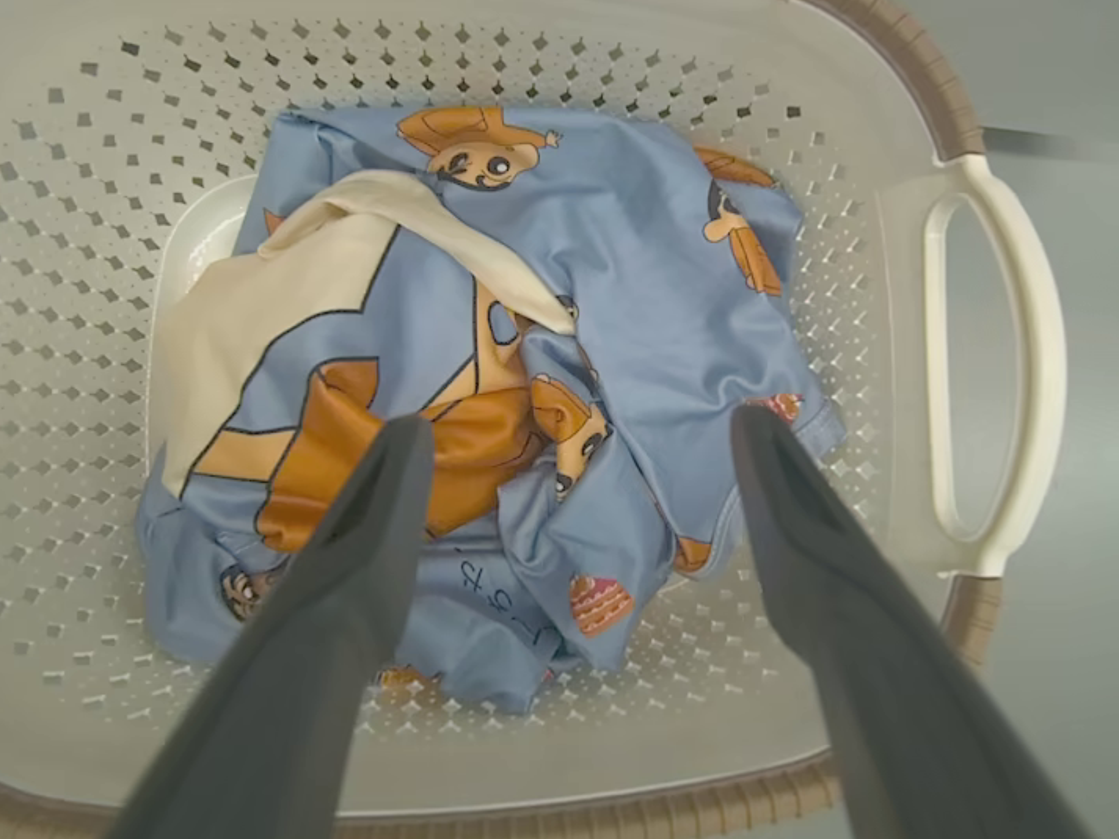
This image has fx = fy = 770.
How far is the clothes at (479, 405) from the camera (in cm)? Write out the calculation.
Real span ≈ 22.2 cm
Endpoints: (155, 376), (841, 438)
Span in the image = sqrt((841 - 155)^2 + (438 - 376)^2) = 689 px
Distance from the camera = focal length * real span / span in the image = 770 * 22.2 / 689 = 24.8 cm
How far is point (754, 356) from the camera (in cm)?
25.9
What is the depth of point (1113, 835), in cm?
34.8
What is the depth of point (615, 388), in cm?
25.0
